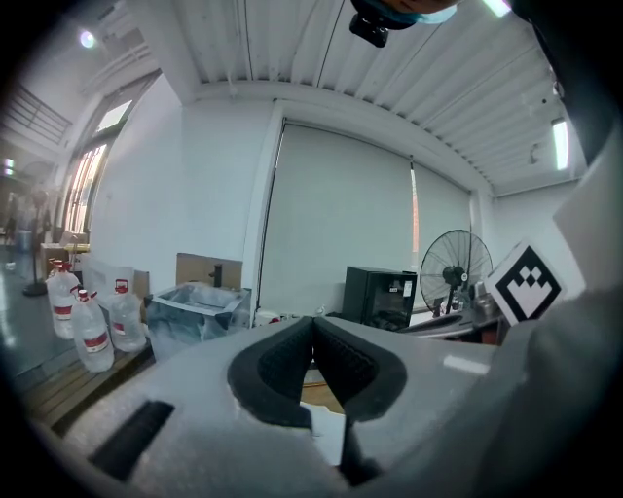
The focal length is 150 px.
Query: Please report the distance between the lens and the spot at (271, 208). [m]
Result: about 1.35 m
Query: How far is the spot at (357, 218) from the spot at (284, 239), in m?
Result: about 0.79 m
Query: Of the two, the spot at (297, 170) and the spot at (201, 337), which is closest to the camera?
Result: the spot at (201, 337)
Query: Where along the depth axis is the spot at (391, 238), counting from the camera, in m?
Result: about 1.58 m
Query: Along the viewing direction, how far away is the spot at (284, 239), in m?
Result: about 1.37 m
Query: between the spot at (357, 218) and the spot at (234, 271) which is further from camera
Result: the spot at (357, 218)
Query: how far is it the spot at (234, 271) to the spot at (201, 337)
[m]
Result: about 0.57 m
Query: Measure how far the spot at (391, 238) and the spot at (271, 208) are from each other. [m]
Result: about 1.36 m
